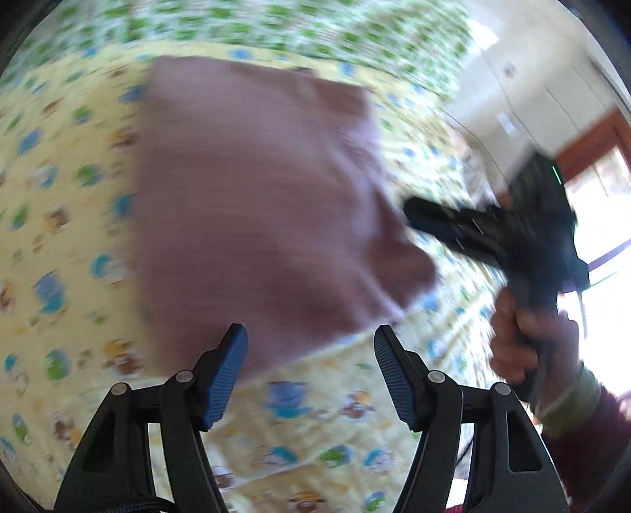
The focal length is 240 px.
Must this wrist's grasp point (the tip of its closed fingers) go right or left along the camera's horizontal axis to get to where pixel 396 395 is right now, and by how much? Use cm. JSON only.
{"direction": "right", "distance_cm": 3.3}

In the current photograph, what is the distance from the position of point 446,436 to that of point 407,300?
0.147m

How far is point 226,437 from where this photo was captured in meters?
0.126

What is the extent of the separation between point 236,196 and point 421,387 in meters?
0.147

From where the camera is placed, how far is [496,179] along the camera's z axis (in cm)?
156.9

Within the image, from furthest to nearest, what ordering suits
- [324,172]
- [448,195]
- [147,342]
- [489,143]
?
[489,143] → [448,195] → [324,172] → [147,342]

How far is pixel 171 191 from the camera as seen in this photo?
13.8cm

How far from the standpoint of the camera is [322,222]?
0.561 ft

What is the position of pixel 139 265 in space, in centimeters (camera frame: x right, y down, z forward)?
(-11.4, 0.0, 13.3)

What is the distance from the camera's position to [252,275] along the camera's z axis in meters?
0.146

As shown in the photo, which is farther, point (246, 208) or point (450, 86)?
point (450, 86)

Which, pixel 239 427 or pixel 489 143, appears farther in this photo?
pixel 489 143

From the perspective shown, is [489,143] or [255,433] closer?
[255,433]

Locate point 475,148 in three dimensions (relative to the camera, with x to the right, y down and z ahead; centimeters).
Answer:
(133.8, -95.8, 147.8)

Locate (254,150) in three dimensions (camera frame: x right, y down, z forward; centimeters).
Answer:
(-4.2, -8.5, 16.2)

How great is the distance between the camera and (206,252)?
0.139m

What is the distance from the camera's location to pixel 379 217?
19.6 cm

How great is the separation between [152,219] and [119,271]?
0.046m

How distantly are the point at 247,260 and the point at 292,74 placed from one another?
20.7cm

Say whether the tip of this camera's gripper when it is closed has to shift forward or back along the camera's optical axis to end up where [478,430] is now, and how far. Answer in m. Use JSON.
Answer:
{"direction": "back", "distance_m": 0.078}

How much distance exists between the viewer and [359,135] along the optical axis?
21.1 centimetres

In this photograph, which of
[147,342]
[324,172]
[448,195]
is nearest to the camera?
[147,342]

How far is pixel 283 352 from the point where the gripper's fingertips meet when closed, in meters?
0.030

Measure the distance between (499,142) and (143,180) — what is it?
2.322m

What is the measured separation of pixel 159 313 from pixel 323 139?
0.186 m

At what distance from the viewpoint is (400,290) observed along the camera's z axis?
0.183 m

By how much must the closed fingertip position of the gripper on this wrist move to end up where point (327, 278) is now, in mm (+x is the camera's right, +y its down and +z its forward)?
(11, -26, 29)
